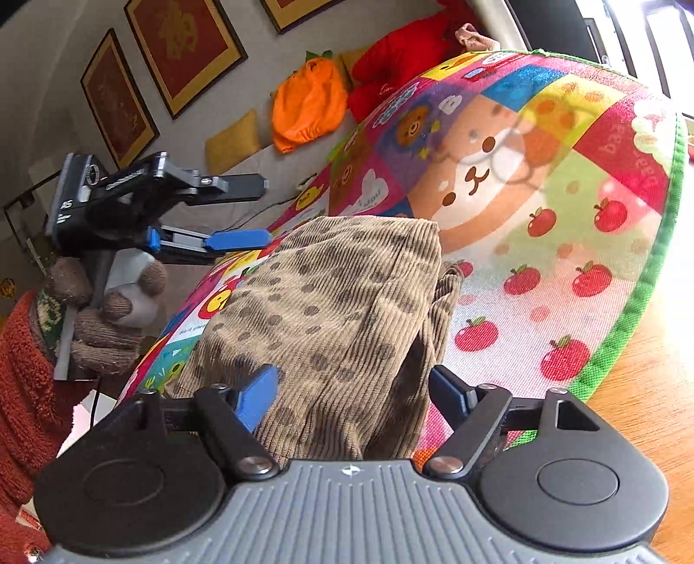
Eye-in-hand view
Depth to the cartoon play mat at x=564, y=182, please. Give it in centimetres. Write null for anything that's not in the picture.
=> 22.5 cm.
